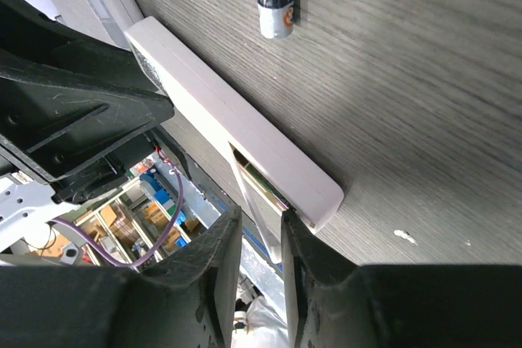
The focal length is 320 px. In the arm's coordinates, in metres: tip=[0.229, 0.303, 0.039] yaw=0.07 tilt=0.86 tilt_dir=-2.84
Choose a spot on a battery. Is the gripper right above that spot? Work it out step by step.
Battery: at (282, 25)
Going straight down, the gripper lands at: (269, 204)
Gap right in the picture ≈ -0.012 m (as if seen from straight overhead; perspective puts the point's pixel right of the landing spot)
Gap up in the picture ≈ 0.082 m
Picture right, in the arm's axes = (cos(yaw), sin(yaw)) = (cos(0.07), sin(0.07)) = (0.998, 0.070)
Picture up, in the arm's axes = (-sin(yaw), cos(yaw)) = (-0.070, 0.998)
Move = gap right × picture right + gap up × picture up = -0.012 × (0.998, 0.070) + 0.082 × (-0.070, 0.998) = (-0.018, 0.081) m
New position = tip + move = (0.229, 0.303) + (-0.018, 0.081) = (0.211, 0.384) m
Distance to move = √((-0.018)² + 0.081²) = 0.083 m
Lined up (within 0.02 m)? 0.083 ≥ 0.02, so no
